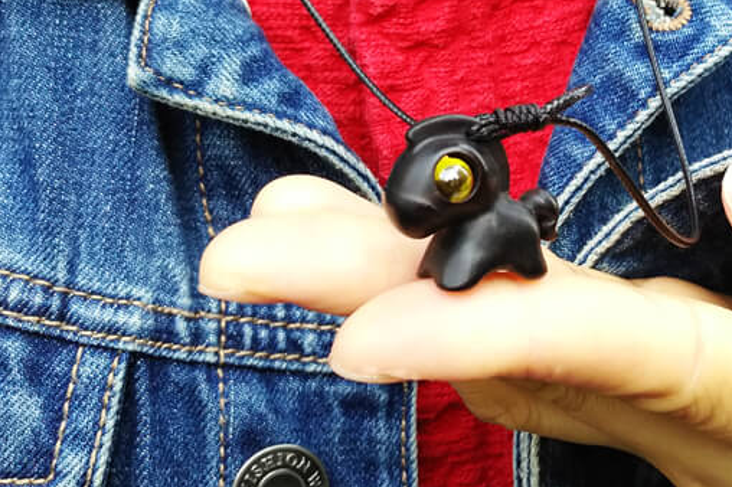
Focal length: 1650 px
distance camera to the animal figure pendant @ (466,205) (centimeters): 28.9
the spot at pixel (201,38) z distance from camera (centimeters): 36.6
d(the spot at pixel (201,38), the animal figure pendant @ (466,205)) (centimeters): 10.3
